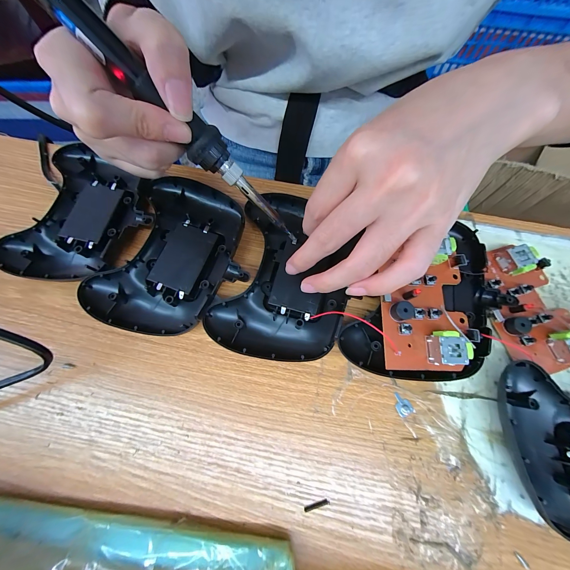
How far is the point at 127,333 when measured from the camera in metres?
0.178

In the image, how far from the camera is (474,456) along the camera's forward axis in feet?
0.494

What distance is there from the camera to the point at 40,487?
5.87 inches

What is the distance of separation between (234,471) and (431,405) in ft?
0.438

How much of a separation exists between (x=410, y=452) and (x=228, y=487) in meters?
0.116

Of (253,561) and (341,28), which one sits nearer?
(253,561)

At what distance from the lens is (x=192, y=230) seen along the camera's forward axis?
0.624 ft

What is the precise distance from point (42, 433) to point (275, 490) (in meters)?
0.155

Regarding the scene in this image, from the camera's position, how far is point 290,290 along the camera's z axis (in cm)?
17.3

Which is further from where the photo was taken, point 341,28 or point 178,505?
point 341,28

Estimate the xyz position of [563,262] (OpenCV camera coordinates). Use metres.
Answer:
(0.218, -0.018, 0.190)

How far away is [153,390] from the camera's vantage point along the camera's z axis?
16.6cm

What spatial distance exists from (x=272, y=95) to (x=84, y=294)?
9.91 inches

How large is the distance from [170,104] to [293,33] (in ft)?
0.403

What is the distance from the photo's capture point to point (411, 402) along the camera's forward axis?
161 mm

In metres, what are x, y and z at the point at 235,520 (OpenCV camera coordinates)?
(-0.029, 0.140, 0.144)

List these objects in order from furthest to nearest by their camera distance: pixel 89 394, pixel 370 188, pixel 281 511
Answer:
pixel 89 394
pixel 281 511
pixel 370 188

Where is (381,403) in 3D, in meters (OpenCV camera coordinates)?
(0.065, 0.080, 0.162)

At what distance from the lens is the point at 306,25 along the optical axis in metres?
0.169

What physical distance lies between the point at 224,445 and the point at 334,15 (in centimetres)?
29.8

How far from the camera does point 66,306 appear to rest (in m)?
0.185

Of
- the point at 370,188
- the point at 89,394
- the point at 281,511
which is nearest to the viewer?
the point at 370,188
